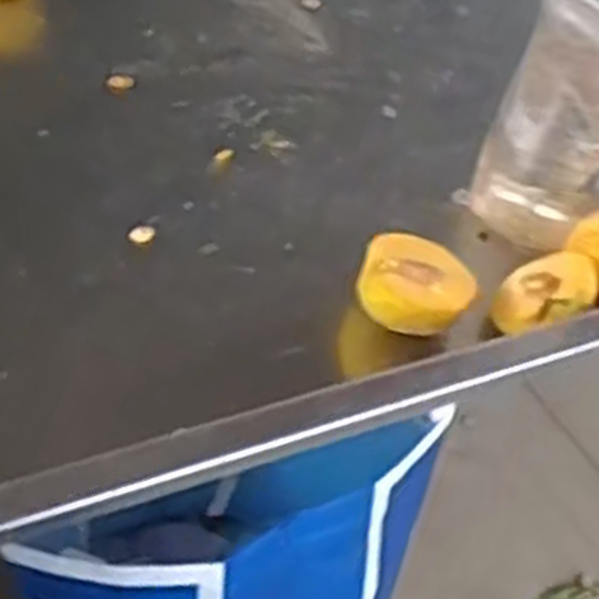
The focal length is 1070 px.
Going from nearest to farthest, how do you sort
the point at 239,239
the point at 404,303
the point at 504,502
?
1. the point at 404,303
2. the point at 239,239
3. the point at 504,502

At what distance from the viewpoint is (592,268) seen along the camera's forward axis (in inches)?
24.57

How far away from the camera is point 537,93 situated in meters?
0.65

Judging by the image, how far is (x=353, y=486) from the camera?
0.63 m

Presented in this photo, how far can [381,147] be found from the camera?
2.456 feet

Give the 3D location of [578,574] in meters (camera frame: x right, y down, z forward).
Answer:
(0.249, 0.245, 0.971)

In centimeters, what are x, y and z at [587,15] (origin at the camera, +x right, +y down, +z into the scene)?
(16.0, -15.8, 59.5)

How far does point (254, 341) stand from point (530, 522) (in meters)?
0.48

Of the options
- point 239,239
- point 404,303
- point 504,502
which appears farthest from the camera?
point 504,502

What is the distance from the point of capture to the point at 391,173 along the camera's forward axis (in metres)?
0.73

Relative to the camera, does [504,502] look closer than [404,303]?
No

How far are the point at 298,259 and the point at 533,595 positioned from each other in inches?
17.81

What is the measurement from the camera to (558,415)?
108.0 cm

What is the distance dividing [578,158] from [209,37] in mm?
309

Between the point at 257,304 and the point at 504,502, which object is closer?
the point at 257,304

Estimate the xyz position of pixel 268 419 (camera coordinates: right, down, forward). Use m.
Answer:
(-0.015, 0.058, 0.519)

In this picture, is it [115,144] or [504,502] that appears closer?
[115,144]

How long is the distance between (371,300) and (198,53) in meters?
0.29

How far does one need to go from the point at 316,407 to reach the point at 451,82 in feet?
1.23

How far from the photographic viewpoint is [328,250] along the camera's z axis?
2.185ft

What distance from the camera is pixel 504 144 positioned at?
674mm

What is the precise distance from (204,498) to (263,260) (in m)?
0.30

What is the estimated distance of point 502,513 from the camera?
993mm
